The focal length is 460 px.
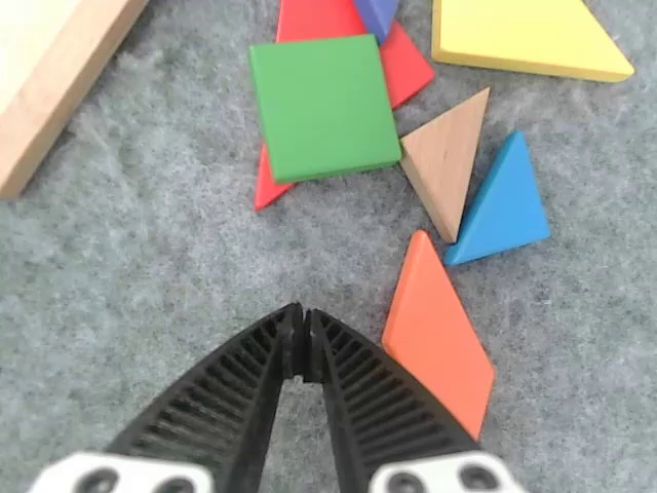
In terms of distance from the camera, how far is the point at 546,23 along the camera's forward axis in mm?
147

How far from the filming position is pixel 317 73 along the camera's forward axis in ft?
0.403

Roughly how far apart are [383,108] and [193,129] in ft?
0.176

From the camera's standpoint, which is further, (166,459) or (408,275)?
(408,275)

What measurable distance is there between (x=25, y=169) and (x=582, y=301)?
170mm

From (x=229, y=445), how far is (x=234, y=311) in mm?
54

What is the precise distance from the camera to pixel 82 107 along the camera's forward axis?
0.126m

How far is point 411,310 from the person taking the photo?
13.3 cm

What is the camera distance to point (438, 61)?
5.81 inches

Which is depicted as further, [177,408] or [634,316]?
[634,316]

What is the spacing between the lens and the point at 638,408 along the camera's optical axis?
0.516 ft

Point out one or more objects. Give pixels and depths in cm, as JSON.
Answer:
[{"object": "orange parallelogram", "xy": [436, 334], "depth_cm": 13.3}, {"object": "blue triangle", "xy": [503, 200], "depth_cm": 14.0}, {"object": "wooden triangle", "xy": [451, 153], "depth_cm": 13.6}, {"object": "red triangle", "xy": [395, 57], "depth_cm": 13.7}, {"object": "yellow triangle", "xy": [518, 36], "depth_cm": 14.5}, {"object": "green square", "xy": [323, 102], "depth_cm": 12.3}]

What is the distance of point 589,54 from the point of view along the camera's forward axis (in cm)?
15.0

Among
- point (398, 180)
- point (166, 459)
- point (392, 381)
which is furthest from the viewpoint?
point (398, 180)

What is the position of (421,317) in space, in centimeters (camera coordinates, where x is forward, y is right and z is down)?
(13.3, 2.4, 2.0)

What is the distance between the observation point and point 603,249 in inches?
6.21

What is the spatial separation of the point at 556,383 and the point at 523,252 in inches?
1.74

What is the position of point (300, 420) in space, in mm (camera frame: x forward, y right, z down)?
(134, -11, 50)
